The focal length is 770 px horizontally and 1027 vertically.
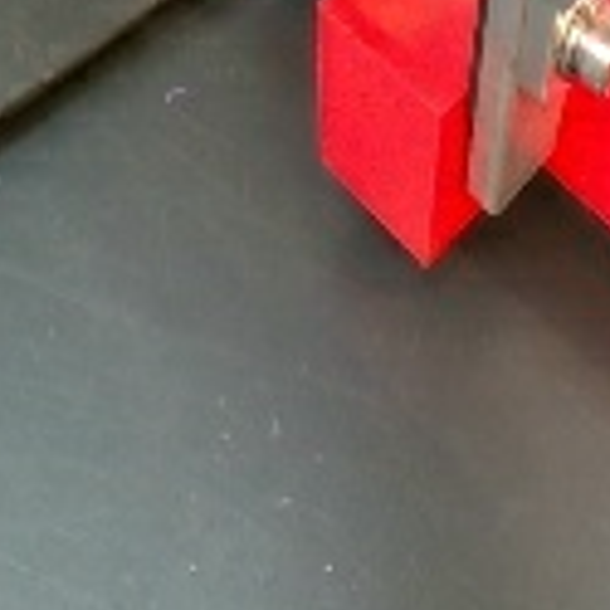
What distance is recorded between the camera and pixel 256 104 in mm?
184

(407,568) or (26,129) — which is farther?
(26,129)

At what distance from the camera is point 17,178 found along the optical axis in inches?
7.01

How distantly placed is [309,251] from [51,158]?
64mm

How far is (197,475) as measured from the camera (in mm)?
139

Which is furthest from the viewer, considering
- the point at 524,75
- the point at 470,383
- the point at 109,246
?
the point at 109,246

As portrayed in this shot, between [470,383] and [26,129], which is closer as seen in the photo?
[470,383]

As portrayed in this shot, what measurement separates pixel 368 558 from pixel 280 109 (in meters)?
0.087

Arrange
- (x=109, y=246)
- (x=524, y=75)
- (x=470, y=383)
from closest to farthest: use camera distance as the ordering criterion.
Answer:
1. (x=524, y=75)
2. (x=470, y=383)
3. (x=109, y=246)

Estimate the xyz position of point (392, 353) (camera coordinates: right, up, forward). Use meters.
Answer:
(0.017, -0.007, 0.148)

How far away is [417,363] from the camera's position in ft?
0.480

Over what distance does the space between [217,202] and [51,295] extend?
37 millimetres

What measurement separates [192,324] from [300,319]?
0.021 meters

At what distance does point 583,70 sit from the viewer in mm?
116

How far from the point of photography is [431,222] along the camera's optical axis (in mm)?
145

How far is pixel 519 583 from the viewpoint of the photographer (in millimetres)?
125

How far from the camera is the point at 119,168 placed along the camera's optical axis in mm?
177

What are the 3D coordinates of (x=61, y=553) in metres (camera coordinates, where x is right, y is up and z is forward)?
(-0.041, -0.031, 0.135)

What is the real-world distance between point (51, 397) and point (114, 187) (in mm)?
41

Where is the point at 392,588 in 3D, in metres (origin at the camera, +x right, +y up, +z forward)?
(0.015, -0.035, 0.127)

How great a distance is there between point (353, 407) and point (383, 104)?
0.140ft

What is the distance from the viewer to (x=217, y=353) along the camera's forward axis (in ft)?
0.496

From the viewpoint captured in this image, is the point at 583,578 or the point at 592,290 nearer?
the point at 583,578
